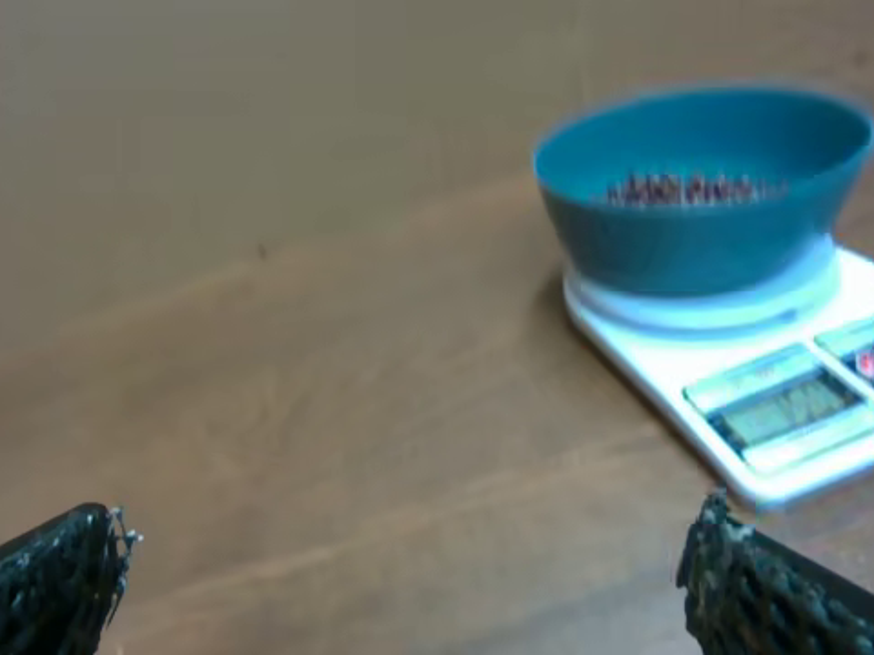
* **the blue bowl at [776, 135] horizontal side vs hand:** right
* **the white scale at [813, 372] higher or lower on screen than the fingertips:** higher
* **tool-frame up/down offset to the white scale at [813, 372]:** down: 6.6 cm
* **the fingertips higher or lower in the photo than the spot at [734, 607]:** higher
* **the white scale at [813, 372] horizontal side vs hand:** right
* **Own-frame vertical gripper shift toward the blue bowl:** up
